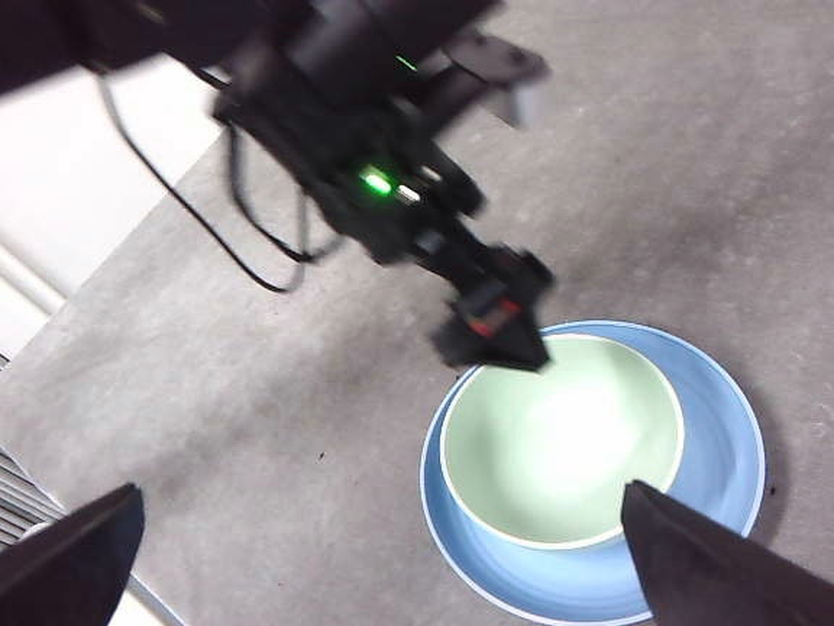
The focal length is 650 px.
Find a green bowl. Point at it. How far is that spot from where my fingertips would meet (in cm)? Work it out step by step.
Where the fingertips would meet: at (387, 502), depth ≈ 12.3 cm
Green bowl: at (542, 448), depth ≈ 42.7 cm
Ahead = object depth - fingertip depth = 42.7 - 12.3 = 30.4 cm
Right of the fingertips ≈ 10.4 cm
Down from the fingertips ≈ 3.8 cm
Straight-line distance = √(ahead² + right² + down²) = √(30.4² + 10.4² + 3.8²) = 32.4 cm
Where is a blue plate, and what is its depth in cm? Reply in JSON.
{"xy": [584, 587], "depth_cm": 36.7}
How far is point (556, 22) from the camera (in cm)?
71.7
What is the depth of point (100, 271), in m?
0.809
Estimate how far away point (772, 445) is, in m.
0.376
